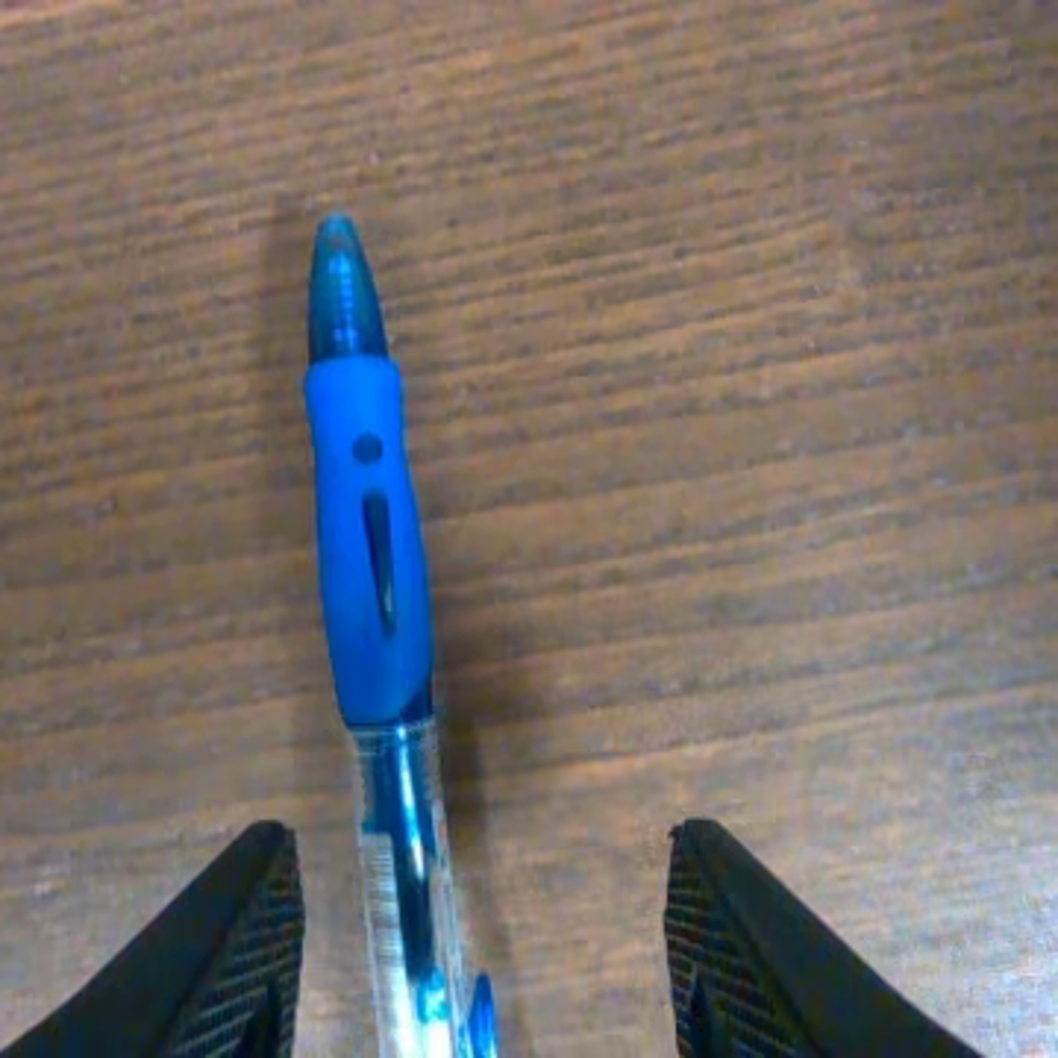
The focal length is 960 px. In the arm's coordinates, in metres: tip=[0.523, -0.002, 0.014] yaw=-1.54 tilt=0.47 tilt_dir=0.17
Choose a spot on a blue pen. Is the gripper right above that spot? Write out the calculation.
Blue pen: at (368, 530)
Where the gripper would land: (499, 811)
Offset right in the picture ≈ -0.014 m
Offset up in the picture ≈ 0.033 m
Picture right, in the arm's axes = (cos(yaw), sin(yaw)) = (cos(-1.54), sin(-1.54)) = (0.031, -1.000)
Picture up, in the arm's axes = (-sin(yaw), cos(yaw)) = (1.000, 0.031)
Move = offset right × picture right + offset up × picture up = -0.014 × (0.031, -1.000) + 0.033 × (1.000, 0.031) = (0.033, 0.015) m
New position = tip + move = (0.523, -0.002) + (0.033, 0.015) = (0.556, 0.013) m
Length of the move = √(0.033² + 0.015²) = 0.036 m
Lined up (within 0.02 m)? 0.036 ≥ 0.02, so no
